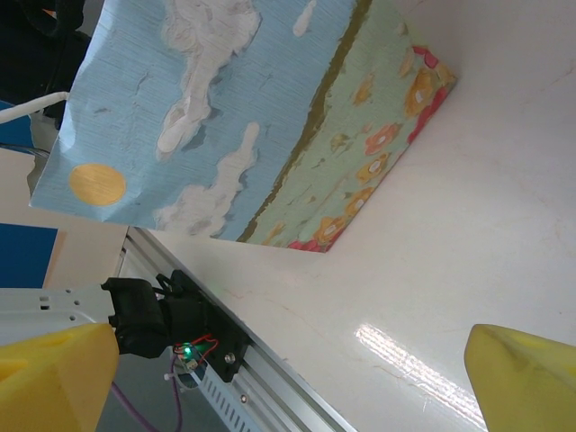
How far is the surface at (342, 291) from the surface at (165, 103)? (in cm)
around 25.6 cm

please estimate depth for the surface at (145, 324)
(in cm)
around 39.9 cm

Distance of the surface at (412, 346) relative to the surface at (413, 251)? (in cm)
around 8.3 cm

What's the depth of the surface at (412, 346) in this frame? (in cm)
around 30.9 cm

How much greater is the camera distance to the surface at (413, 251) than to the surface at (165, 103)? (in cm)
around 13.3 cm

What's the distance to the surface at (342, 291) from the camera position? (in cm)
around 36.5 cm

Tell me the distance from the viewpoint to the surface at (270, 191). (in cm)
around 26.7 cm

